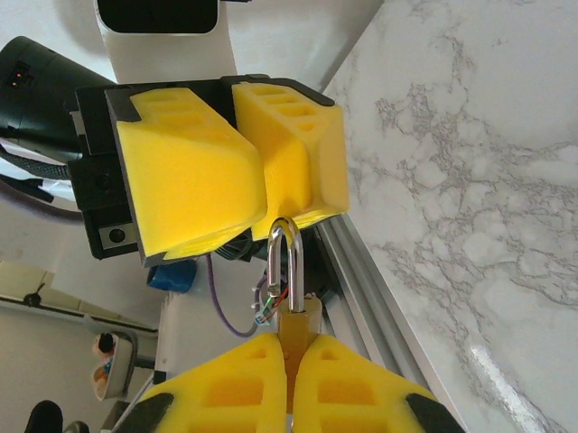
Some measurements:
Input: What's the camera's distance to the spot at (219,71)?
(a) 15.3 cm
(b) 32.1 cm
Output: a
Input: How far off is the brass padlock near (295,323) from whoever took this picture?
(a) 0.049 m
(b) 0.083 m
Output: b
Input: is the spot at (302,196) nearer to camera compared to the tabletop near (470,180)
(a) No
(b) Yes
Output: b
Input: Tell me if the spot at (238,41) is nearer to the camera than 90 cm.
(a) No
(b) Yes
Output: b
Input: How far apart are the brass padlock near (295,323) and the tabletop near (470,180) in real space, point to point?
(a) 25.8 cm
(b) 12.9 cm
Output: a
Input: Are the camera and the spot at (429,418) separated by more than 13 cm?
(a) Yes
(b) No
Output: b
